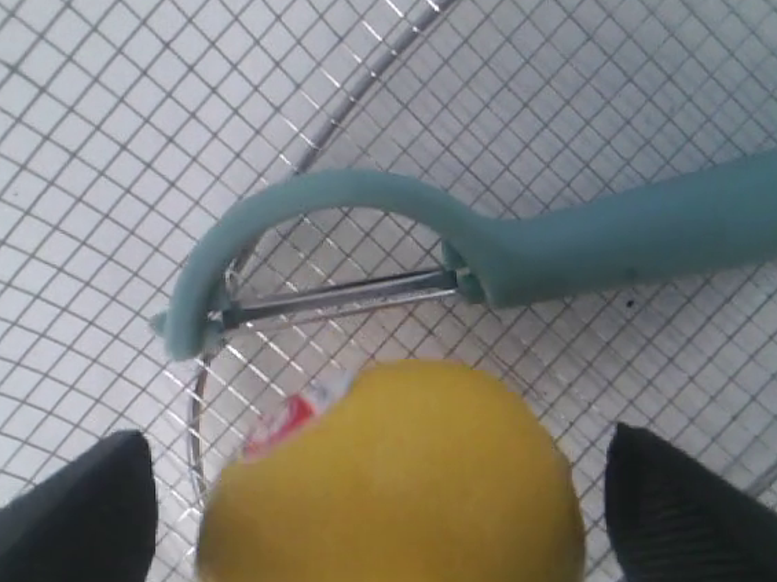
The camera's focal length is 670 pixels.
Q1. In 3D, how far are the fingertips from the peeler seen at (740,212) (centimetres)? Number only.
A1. 8.6

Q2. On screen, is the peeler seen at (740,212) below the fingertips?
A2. no

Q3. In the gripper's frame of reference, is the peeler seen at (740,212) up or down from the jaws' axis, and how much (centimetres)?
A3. 4.0 up

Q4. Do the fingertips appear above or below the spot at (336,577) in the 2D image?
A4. above

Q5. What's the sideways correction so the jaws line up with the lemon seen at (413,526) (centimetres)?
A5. 0.4 to the right

